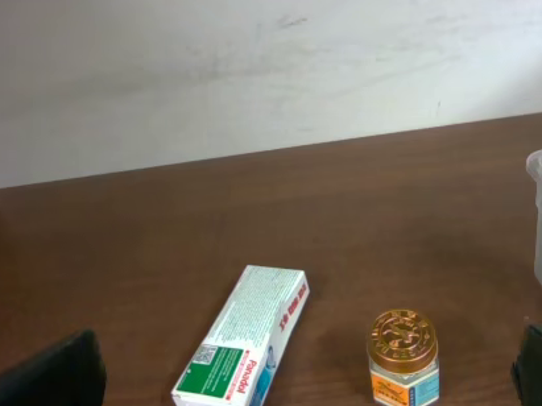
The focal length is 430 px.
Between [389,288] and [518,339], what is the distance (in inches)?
3.96

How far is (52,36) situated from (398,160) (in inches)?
19.06

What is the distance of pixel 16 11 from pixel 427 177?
0.562 metres

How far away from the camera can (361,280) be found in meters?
0.354

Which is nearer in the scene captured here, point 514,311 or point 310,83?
point 514,311

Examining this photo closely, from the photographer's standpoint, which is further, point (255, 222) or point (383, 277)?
point (255, 222)

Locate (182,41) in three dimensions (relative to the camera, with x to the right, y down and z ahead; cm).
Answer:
(-11.5, -21.3, 57.6)

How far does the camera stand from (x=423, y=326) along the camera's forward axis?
0.236m

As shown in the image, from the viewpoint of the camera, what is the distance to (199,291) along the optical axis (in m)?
0.390

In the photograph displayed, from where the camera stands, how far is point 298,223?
0.451m

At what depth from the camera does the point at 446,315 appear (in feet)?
0.991

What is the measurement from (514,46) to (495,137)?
0.124 m

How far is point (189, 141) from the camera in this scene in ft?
2.119

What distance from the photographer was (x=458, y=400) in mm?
245

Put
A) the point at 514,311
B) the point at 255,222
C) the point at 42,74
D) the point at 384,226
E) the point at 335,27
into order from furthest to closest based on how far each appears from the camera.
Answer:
1. the point at 42,74
2. the point at 335,27
3. the point at 255,222
4. the point at 384,226
5. the point at 514,311

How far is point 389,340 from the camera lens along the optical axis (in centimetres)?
23.5

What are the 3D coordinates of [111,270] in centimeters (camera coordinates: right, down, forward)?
(-15.9, 6.8, 44.9)

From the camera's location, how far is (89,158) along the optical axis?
680 millimetres

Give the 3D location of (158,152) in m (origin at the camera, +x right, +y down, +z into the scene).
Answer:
(-0.166, -0.076, 0.660)

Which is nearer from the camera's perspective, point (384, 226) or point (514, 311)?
point (514, 311)

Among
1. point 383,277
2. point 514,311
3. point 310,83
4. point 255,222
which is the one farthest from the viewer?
point 310,83

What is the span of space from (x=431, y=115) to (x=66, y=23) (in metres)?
0.504

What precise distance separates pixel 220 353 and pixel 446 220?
24.6 cm
